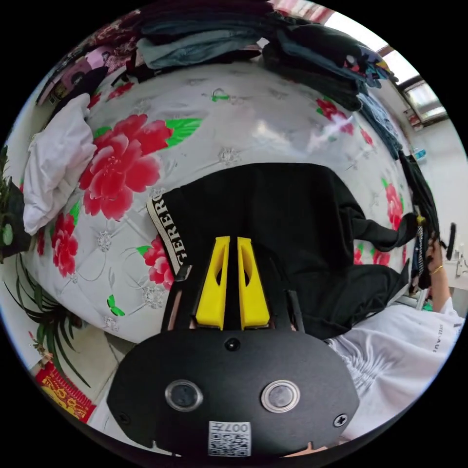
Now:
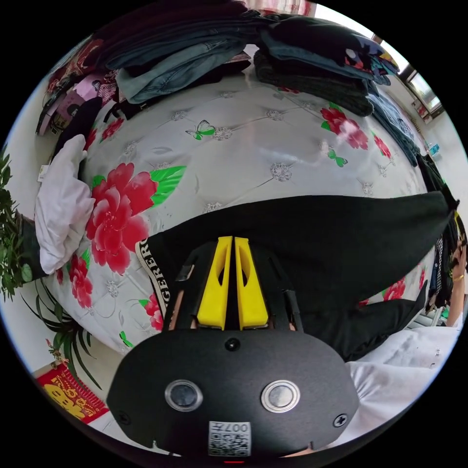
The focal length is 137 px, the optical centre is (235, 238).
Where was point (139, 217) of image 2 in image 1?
[149, 157]
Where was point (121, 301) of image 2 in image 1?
[114, 254]
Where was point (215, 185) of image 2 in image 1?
[230, 136]
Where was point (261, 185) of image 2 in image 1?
[269, 142]
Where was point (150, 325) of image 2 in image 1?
[148, 279]
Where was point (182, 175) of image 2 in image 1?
[199, 125]
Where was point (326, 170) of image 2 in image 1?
[319, 142]
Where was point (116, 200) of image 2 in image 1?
[123, 144]
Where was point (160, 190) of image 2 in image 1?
[176, 135]
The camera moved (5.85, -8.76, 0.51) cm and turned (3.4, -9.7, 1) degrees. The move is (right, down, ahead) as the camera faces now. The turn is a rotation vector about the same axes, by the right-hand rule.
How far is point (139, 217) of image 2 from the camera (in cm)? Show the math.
Same point in image 1: (149, 157)
Lens distortion: too large to triangulate
Depth by eye ≈ 21.4 cm
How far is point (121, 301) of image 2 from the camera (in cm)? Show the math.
Same point in image 1: (114, 254)
Lens distortion: too large to triangulate
Depth by eye ≈ 20.5 cm
